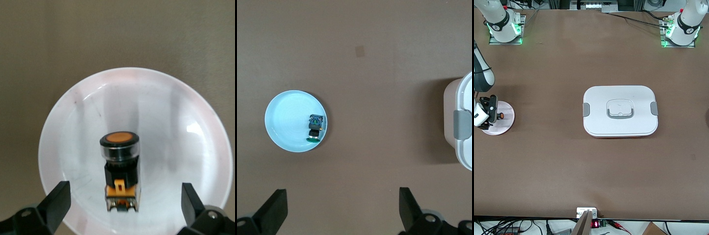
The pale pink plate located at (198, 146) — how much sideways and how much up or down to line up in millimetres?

67mm to the right and 30mm up

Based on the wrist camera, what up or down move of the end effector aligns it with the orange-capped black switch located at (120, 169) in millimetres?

16mm up

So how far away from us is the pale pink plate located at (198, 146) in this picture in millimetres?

183mm

